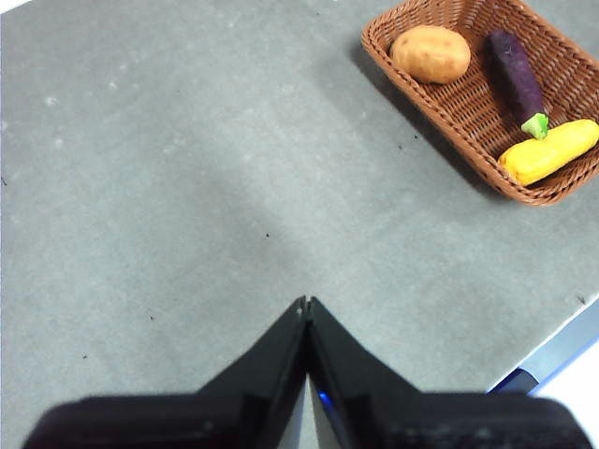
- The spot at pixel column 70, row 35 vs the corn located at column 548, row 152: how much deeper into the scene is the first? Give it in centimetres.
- 17.2 cm.
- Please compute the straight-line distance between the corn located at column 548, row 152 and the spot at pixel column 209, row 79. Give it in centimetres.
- 41.8 cm.
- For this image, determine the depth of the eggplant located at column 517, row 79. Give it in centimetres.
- 48.7 cm.
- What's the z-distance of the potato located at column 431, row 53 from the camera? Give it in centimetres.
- 49.2 cm.
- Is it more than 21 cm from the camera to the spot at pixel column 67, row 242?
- Yes.
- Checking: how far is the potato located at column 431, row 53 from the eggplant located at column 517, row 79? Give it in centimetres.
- 10.1 cm.
